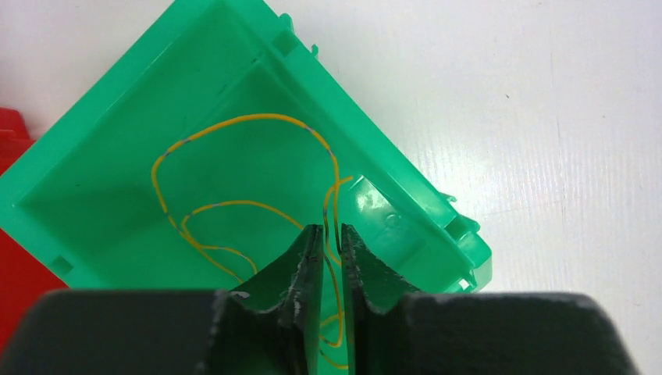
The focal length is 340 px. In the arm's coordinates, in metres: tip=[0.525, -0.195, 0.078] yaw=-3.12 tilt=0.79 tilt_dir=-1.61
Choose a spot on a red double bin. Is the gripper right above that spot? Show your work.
Red double bin: pixel (28, 280)
Going straight down, the gripper lands at: (329, 216)
Gap right in the image ≈ -0.147 m
Gap up in the image ≈ -0.026 m
Image right, in the arm's axes = (cos(yaw), sin(yaw)) = (cos(-3.12), sin(-3.12)) = (-1.000, -0.022)
Image up, in the arm's axes = (-sin(yaw), cos(yaw)) = (0.022, -1.000)
Move = gap right × image right + gap up × image up = -0.147 × (-1.000, -0.022) + (-0.026) × (0.022, -1.000) = (0.146, 0.029) m
Goal = tip + move = (0.525, -0.195) + (0.146, 0.029) = (0.671, -0.166) m
Length of the move = √(0.146² + 0.029²) = 0.149 m
Lined up (within 0.02 m)? 0.149 ≥ 0.02, so no
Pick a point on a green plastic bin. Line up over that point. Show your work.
Green plastic bin: pixel (219, 64)
Going straight down, the gripper lands at: (329, 216)
Gap right in the image ≈ -0.049 m
Gap up in the image ≈ 0.074 m
Image right, in the arm's axes = (cos(yaw), sin(yaw)) = (cos(-3.12), sin(-3.12)) = (-1.000, -0.022)
Image up, in the arm's axes = (-sin(yaw), cos(yaw)) = (0.022, -1.000)
Move = gap right × image right + gap up × image up = -0.049 × (-1.000, -0.022) + 0.074 × (0.022, -1.000) = (0.051, -0.073) m
Goal = tip + move = (0.525, -0.195) + (0.051, -0.073) = (0.576, -0.268) m
Length of the move = √(0.051² + (-0.073)²) = 0.089 m
Lined up already (within 0.02 m)? 0.089 ≥ 0.02, so no
